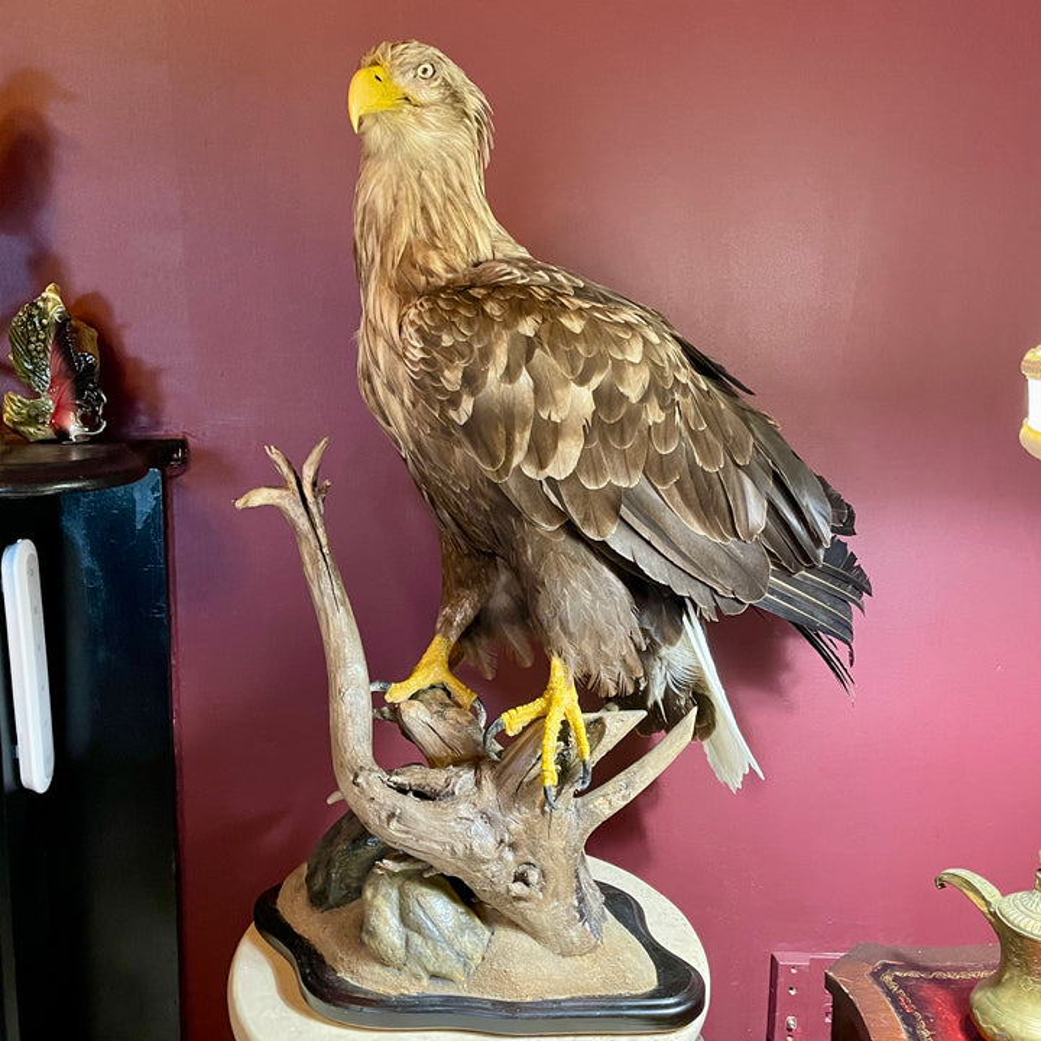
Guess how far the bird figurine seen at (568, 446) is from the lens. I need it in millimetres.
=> 1456mm
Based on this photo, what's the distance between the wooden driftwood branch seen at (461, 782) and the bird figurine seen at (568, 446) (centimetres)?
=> 36.6cm
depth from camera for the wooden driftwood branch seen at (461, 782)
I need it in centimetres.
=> 154.0cm
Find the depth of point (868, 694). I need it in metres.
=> 1.890m
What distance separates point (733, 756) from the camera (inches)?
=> 66.9in
